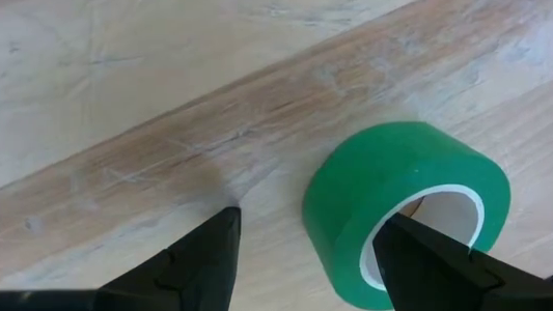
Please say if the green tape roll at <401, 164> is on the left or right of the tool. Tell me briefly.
Relative to the end effector, the green tape roll at <401, 164> falls on the right.

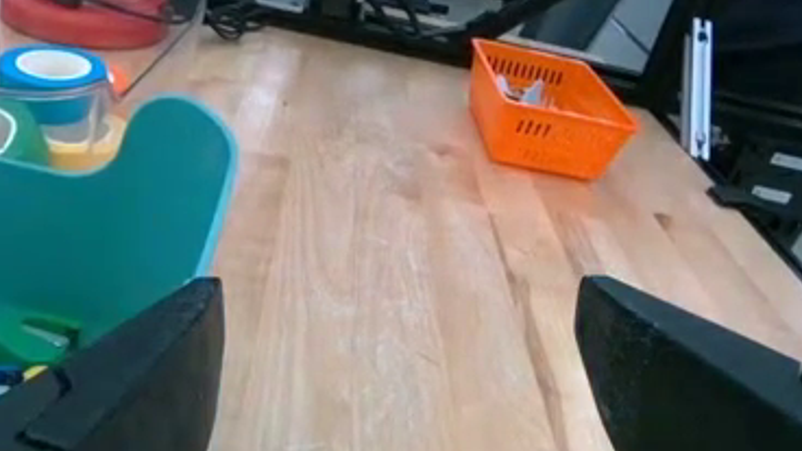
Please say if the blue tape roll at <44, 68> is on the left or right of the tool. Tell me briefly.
Relative to the end effector, the blue tape roll at <44, 68> falls on the left.

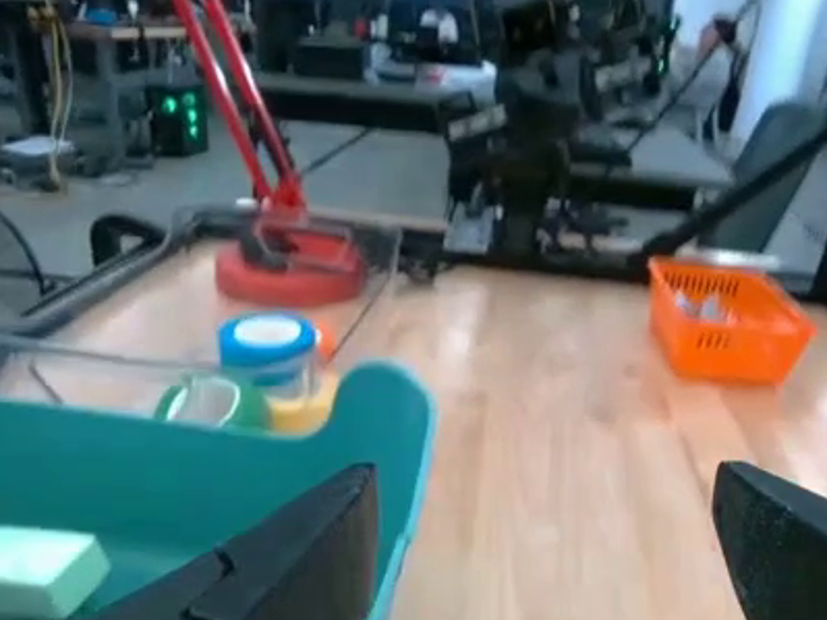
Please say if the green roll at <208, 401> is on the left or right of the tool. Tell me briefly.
Relative to the end effector, the green roll at <208, 401> falls on the left.

